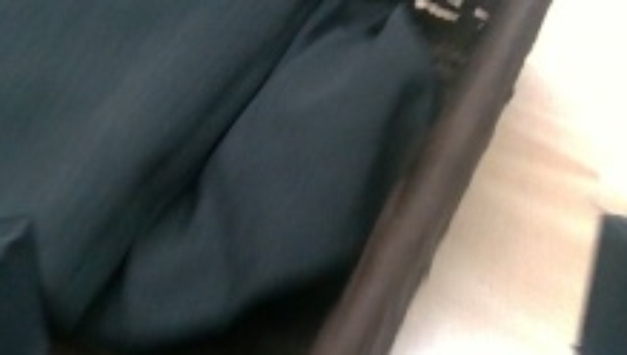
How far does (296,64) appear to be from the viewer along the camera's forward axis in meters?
0.241

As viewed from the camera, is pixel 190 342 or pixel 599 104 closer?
pixel 190 342

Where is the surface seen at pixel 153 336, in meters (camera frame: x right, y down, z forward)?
(-0.056, 0.056, 0.212)

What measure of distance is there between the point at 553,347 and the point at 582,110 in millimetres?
113

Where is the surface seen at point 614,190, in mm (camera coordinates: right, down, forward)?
(123, 6, 267)

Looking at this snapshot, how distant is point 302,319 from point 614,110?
0.170 meters

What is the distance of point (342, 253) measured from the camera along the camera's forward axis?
8.04 inches

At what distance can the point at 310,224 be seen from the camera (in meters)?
0.208

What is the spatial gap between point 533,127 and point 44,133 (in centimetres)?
20.6

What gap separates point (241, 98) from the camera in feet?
0.771

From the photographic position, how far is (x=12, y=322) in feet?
0.251

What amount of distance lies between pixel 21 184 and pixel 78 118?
1.25 inches

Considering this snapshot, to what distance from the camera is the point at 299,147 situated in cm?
22.0

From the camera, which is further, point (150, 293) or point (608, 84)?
point (608, 84)

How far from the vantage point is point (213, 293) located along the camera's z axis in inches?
8.32

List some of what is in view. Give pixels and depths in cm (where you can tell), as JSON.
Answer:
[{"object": "cloth", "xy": [81, 47], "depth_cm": 24.1}, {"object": "basket wall", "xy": [425, 219]}]

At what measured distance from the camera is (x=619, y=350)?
3.40 inches

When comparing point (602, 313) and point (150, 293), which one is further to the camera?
point (150, 293)
